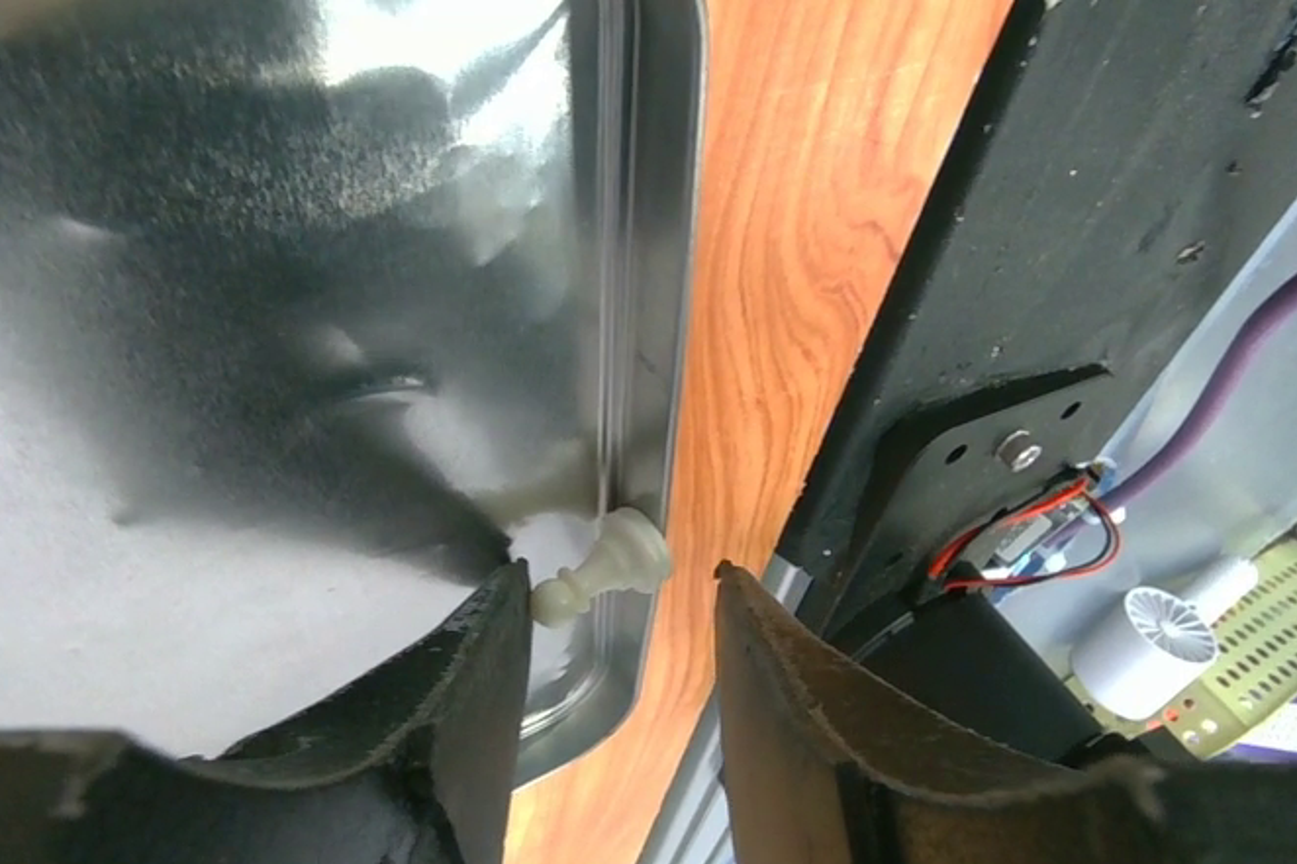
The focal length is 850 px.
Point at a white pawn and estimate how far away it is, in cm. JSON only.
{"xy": [629, 563], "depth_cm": 14.7}
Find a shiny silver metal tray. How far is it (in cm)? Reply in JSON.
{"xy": [238, 255], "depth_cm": 8.5}
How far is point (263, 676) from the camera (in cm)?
13.6
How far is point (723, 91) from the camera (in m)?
0.101
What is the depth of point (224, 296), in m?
0.087
